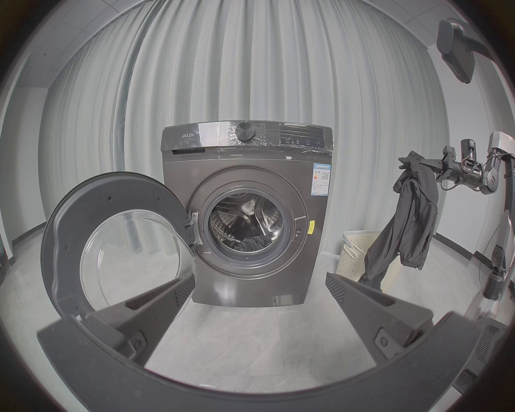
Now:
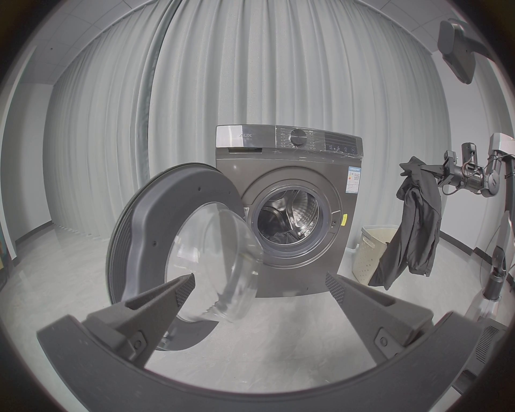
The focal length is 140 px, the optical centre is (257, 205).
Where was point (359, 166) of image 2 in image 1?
[328, 162]
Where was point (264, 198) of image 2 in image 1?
[212, 202]
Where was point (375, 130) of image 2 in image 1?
[361, 124]
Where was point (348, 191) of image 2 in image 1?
[314, 193]
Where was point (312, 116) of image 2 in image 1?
[288, 111]
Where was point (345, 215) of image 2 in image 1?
[312, 221]
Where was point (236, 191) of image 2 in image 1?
[172, 196]
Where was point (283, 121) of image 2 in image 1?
[256, 119]
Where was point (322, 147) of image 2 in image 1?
[276, 141]
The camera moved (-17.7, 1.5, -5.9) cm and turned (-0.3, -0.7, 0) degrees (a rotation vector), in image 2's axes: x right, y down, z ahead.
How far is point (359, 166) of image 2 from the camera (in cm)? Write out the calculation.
In image 1: (328, 162)
Lens distortion: too large to triangulate
Depth by eye ≈ 49.2 cm
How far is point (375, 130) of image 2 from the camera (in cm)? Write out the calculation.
In image 1: (361, 124)
Lens distortion: too large to triangulate
Depth by eye ≈ 78.7 cm
